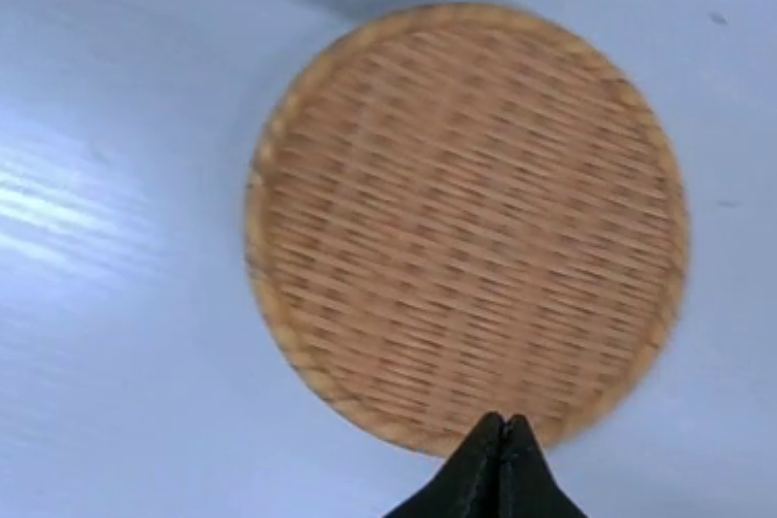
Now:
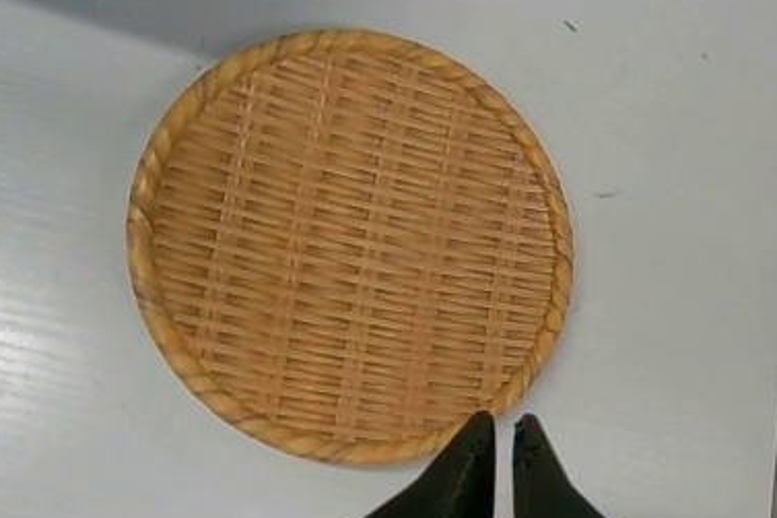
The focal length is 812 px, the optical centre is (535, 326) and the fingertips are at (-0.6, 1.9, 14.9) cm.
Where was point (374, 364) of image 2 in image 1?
[471, 355]
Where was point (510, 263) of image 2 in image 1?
[620, 268]
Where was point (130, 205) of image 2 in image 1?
[251, 170]
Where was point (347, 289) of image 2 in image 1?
[453, 276]
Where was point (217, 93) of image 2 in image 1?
[349, 60]
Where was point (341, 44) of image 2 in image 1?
[481, 19]
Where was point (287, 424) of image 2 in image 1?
[378, 407]
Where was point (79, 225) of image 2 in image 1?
[199, 184]
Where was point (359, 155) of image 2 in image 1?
[483, 138]
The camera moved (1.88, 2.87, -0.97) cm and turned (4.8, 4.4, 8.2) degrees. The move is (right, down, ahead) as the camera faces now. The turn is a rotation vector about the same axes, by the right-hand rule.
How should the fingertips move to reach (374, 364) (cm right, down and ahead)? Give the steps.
Same point in image 1: (471, 355)
Lens distortion: small
With the camera's turn undone = (471, 355) rotated by (-4.8, -4.4, -8.2) degrees = (417, 437)
Parallax in y = 437 − 364 = 73 px
Pixels from centre = 437 − 326 = 111 px
Depth = (focal length × move down − pixels from centre × move ahead) ÷ parallax = (812 × 2.87 − 111 × (-0.97)) ÷ 73 = (2330.44 − (-107.67)) ÷ 73 = 2438.11 ÷ 73 = 33.4 cm
Right of the camera = (x − centre x) × depth ÷ focal length = (374 − 535) × 33.4 ÷ 812 = -6.6 cm
Down from the camera = (y − centre y) × depth ÷ focal length = (364 − 326) × 33.4 ÷ 812 = 1.6 cm
Offset = (right, down, depth) − fingertips = (-6.6, 1.6, 33.4) − (-0.6, 1.9, 14.9) = (-6.0, -0.3, 18.5) cm
Between the fingers? no
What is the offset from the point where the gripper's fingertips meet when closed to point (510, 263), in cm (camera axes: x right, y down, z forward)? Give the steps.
Same point in image 1: (620, 268)
Lens distortion: small
With the camera's turn undone = (620, 268) rotated by (-4.8, -4.4, -8.2) degrees = (553, 329)
Parallax in y = 329 − 263 = 66 px
Pixels from centre = 329 − 326 = 3 px
Depth = (focal length × move down − pixels from centre × move ahead) ÷ parallax = (812 × 2.87 − 3 × (-0.97)) ÷ 66 = (2330.44 − (-2.91)) ÷ 66 = 2333.35 ÷ 66 = 35.4 cm
Right of the camera = (x − centre x) × depth ÷ focal length = (510 − 535) × 35.4 ÷ 812 = -1.1 cm
Down from the camera = (y − centre y) × depth ÷ focal length = (263 − 326) × 35.4 ÷ 812 = -2.7 cm
Offset = (right, down, depth) − fingertips = (-1.1, -2.7, 35.4) − (-0.6, 1.9, 14.9) = (-0.5, -4.6, 20.5) cm
Between the fingers? no
